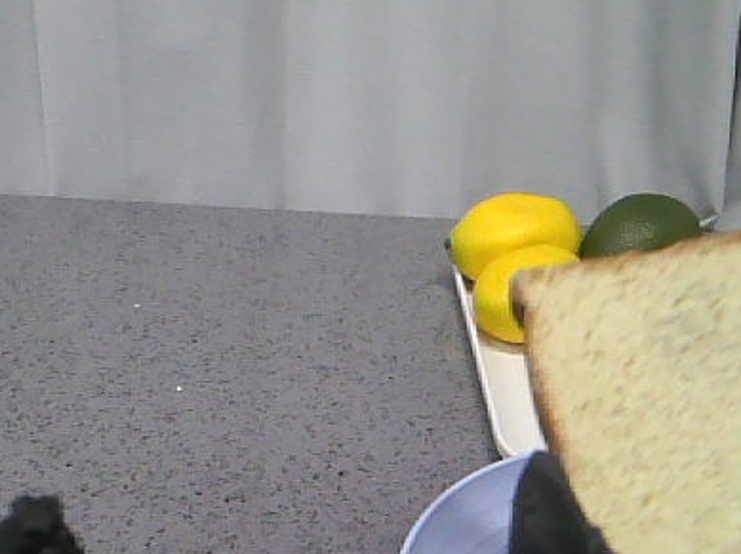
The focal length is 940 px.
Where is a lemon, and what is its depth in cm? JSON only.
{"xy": [505, 221], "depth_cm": 57.3}
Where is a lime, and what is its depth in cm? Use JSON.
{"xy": [640, 221], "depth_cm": 57.5}
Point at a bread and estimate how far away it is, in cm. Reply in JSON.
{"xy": [724, 377], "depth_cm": 24.5}
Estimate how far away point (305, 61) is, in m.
0.68
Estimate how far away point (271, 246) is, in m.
0.67
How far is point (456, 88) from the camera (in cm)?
68.6
